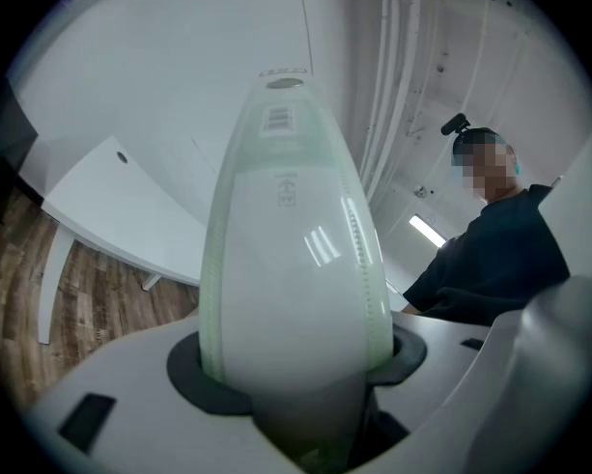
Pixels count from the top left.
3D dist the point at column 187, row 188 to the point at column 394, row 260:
394 centimetres
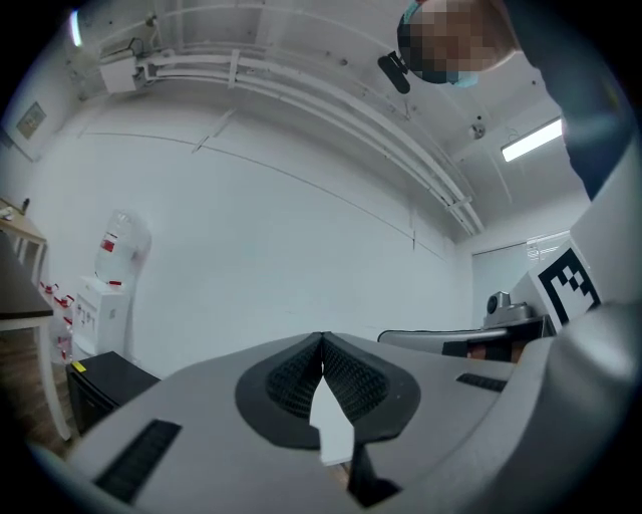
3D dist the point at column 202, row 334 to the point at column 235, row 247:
62 centimetres
